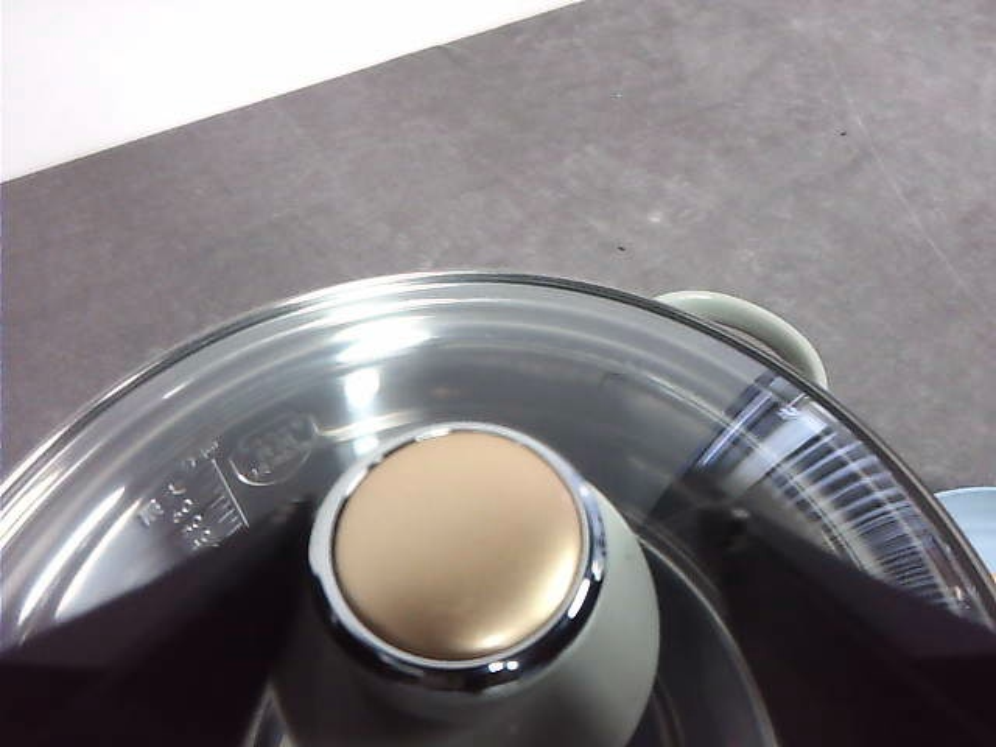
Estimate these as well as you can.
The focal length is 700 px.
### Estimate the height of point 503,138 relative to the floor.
0 millimeters.

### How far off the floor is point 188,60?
41 millimeters.

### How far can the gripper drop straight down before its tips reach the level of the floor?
173 millimeters.

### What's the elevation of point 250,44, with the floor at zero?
40 millimeters.

